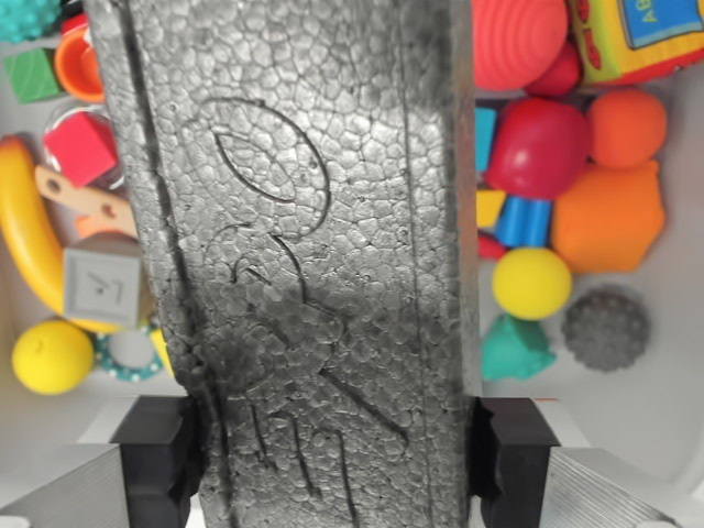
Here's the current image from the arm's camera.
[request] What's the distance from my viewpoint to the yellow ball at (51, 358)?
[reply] 465 millimetres.
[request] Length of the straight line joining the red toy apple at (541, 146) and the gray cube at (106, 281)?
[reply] 335 millimetres.
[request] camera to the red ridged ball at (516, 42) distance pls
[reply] 354 millimetres.
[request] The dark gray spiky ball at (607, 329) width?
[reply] 71 millimetres.
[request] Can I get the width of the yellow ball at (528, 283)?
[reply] 61 millimetres.
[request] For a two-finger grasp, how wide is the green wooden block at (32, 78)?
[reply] 34 millimetres.
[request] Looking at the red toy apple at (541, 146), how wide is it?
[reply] 68 millimetres.
